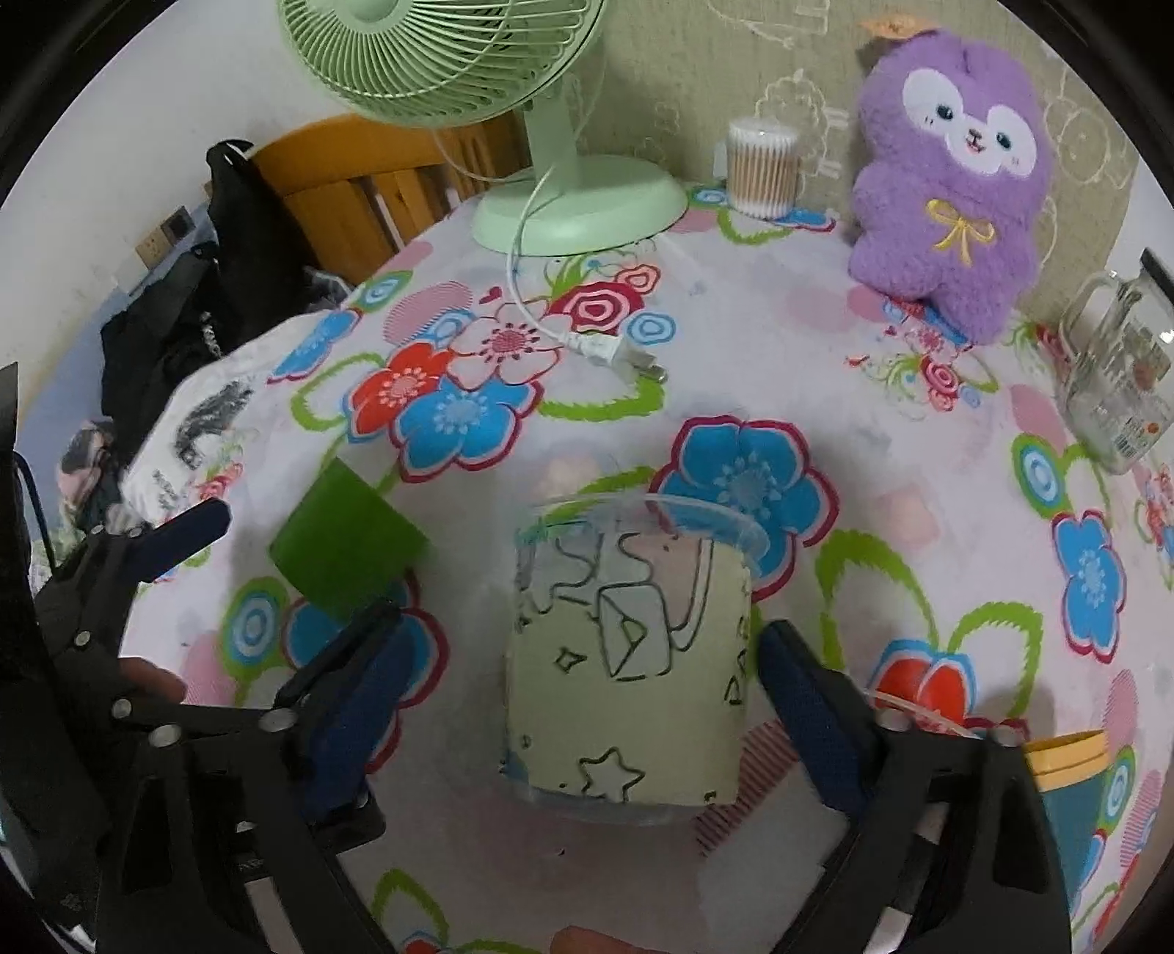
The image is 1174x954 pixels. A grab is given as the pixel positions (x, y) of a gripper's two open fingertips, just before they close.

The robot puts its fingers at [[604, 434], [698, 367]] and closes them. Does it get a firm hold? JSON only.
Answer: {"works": false, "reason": "slips"}

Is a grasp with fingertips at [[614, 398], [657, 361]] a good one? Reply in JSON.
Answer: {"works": true}

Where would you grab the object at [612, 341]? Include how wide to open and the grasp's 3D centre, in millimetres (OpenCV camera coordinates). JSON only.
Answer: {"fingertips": [[549, 390], [635, 329]], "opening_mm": 59, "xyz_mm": [5, -70, 215]}

